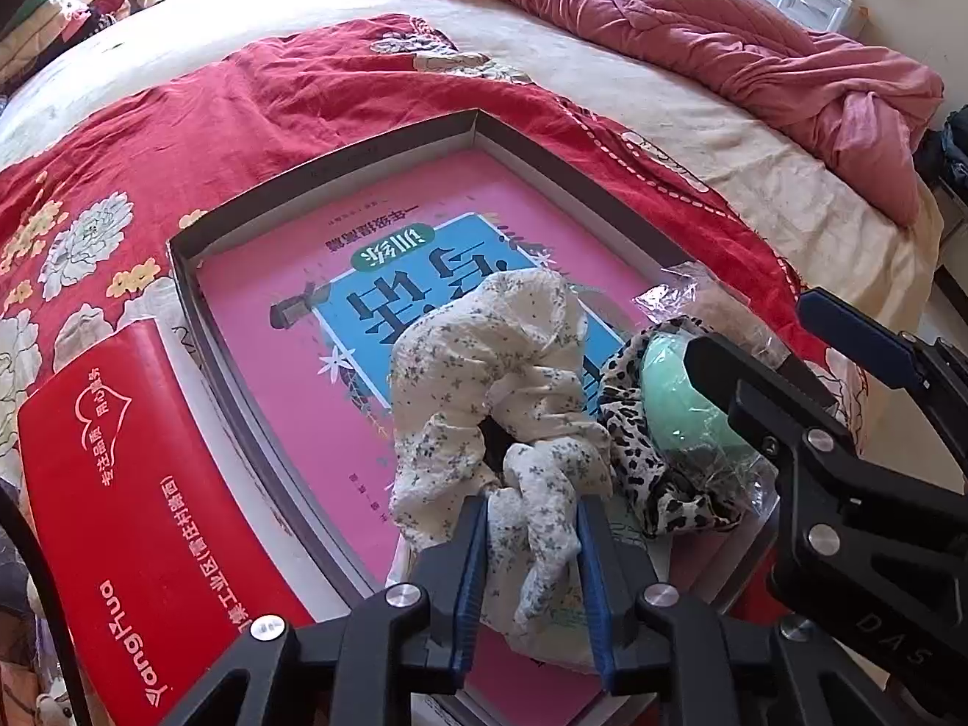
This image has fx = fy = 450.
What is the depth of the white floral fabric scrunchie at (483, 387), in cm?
13.2
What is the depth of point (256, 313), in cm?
19.4
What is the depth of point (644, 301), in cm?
21.5
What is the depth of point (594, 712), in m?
0.137
